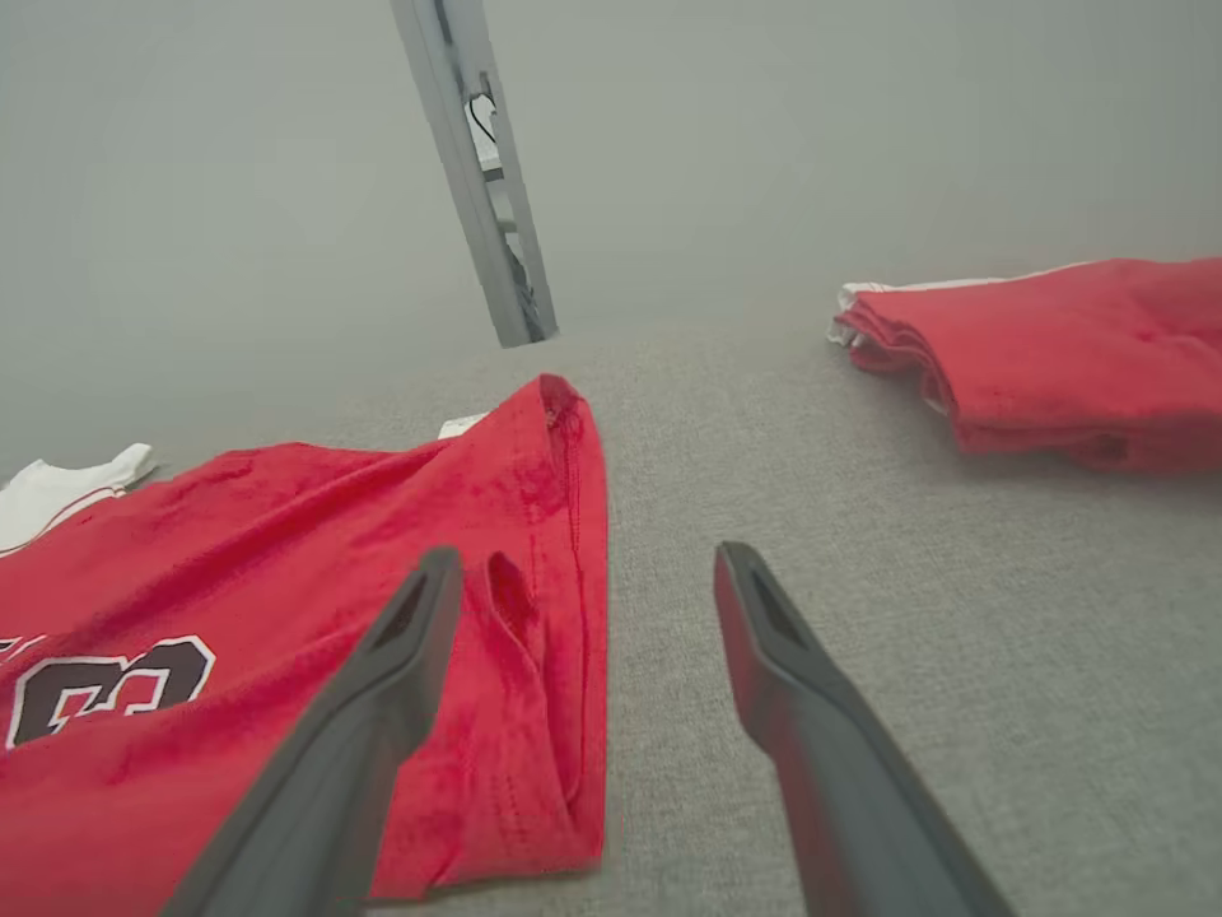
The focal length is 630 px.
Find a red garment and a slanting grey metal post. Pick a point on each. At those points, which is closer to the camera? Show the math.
Red garment: pixel (209, 587), depth ~ 26.3 cm
Slanting grey metal post: pixel (453, 84), depth ~ 57.6 cm
Comparison: 26.3 < 57.6
Answer: red garment
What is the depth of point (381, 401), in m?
0.400
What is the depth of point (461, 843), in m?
0.158
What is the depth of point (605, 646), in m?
0.201
